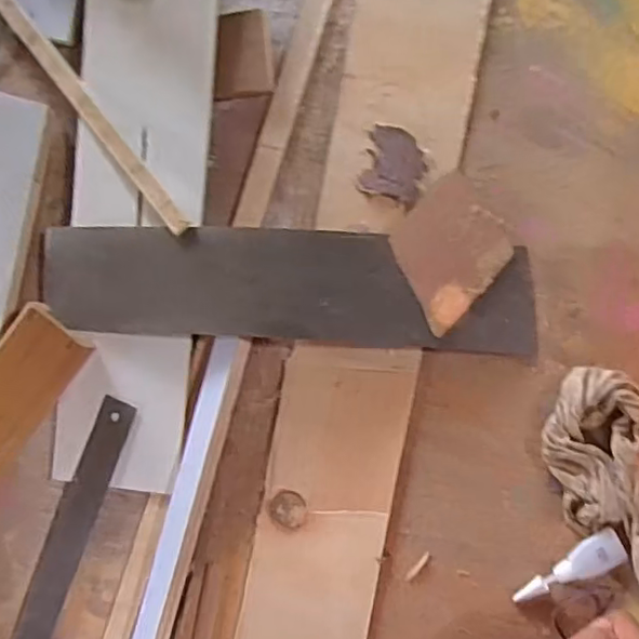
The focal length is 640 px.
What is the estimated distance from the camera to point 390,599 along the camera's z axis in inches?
21.25

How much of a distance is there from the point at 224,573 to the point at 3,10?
57.3cm

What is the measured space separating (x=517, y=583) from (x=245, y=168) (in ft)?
1.490

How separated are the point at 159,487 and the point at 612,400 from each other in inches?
16.48

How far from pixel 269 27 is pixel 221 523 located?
45.9cm

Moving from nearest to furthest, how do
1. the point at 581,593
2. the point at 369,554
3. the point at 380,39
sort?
the point at 581,593
the point at 369,554
the point at 380,39

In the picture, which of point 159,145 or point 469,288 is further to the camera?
point 159,145

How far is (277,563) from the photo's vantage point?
22.51 inches

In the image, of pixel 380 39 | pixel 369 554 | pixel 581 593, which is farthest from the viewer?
pixel 380 39

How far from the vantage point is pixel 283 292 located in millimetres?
586

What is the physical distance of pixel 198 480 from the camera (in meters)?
0.582

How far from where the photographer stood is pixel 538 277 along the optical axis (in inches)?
21.80

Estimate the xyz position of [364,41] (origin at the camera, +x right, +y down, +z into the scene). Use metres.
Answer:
(0.047, -0.247, 0.625)

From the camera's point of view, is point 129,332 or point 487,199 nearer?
point 487,199

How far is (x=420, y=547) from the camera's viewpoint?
53.8 cm

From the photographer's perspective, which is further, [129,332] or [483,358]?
[129,332]

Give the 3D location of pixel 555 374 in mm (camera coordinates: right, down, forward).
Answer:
(210, 49, 540)

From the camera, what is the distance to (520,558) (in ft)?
1.717

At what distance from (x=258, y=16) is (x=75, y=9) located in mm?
185

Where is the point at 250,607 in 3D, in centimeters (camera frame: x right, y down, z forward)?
(-6.4, 27.0, 57.5)

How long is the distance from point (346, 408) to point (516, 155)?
0.889 ft

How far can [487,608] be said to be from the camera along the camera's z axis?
51.8 centimetres

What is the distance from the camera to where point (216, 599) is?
1.899ft
